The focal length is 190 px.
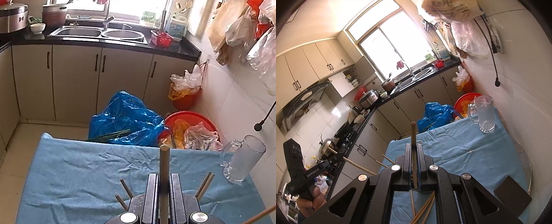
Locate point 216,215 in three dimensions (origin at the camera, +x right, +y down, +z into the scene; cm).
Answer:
(20.6, 27.7, 43.3)

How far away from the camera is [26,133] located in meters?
1.49

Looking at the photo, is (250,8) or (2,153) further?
(2,153)

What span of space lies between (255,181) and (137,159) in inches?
21.23

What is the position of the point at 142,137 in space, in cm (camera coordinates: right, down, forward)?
(1.9, 10.0, 76.0)

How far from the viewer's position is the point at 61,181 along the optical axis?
0.45 metres

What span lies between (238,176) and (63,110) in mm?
1415

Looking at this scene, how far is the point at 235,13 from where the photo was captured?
800mm

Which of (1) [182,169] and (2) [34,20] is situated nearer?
(1) [182,169]

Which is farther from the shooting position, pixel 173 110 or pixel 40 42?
pixel 173 110

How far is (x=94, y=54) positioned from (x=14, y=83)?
0.73 meters

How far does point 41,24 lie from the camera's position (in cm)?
130.9

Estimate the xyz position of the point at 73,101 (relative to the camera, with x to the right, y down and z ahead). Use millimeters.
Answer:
(-526, -91, 1508)

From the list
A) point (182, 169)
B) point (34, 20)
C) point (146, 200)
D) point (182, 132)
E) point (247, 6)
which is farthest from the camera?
point (34, 20)

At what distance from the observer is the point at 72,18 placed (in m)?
1.59

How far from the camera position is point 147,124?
2.593 feet

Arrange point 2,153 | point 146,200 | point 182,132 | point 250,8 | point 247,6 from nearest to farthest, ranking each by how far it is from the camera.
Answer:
point 146,200 < point 250,8 < point 247,6 < point 182,132 < point 2,153

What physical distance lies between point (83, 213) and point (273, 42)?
0.78 meters

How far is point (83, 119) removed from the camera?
63.78 inches

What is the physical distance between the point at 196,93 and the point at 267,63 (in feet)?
2.35

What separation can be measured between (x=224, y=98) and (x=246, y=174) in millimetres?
574

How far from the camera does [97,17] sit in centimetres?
170.8

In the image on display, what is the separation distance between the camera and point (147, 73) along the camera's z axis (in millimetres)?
1425
